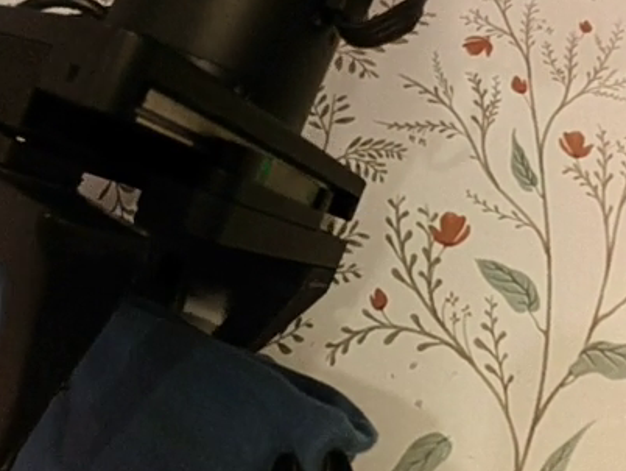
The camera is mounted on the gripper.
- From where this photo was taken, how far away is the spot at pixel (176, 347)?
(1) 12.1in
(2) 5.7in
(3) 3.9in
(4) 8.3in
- 2
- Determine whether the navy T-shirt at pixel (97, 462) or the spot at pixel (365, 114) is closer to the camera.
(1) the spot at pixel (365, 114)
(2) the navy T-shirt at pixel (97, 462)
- 2
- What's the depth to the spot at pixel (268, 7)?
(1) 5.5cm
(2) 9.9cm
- 2
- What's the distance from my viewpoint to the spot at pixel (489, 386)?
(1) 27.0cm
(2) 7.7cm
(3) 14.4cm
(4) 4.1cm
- 3
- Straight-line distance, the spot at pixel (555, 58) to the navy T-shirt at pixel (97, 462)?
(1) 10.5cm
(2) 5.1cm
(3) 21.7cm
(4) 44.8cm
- 3
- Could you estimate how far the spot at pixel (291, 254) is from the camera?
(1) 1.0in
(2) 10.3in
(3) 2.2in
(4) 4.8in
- 4
